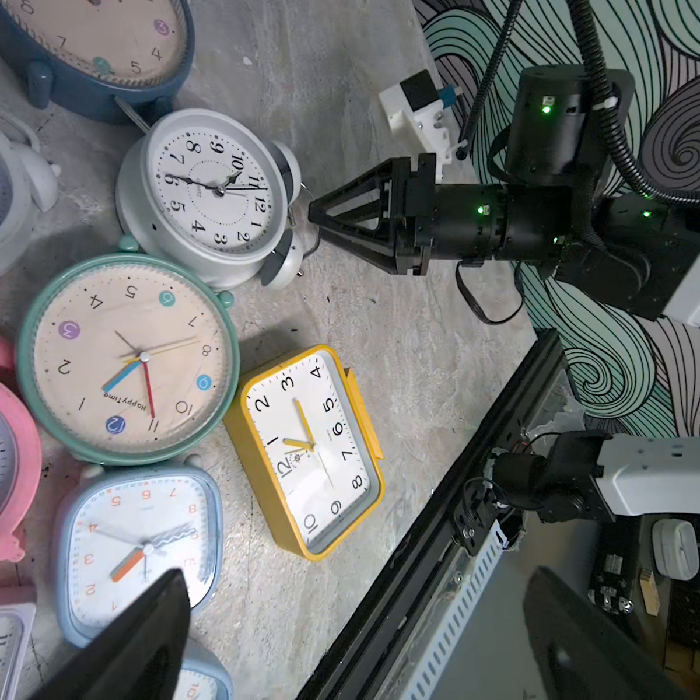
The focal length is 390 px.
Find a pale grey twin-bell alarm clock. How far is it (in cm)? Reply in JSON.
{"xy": [204, 193], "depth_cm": 27.9}
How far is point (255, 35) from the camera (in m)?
0.37
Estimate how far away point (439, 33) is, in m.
0.58
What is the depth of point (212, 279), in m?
0.30
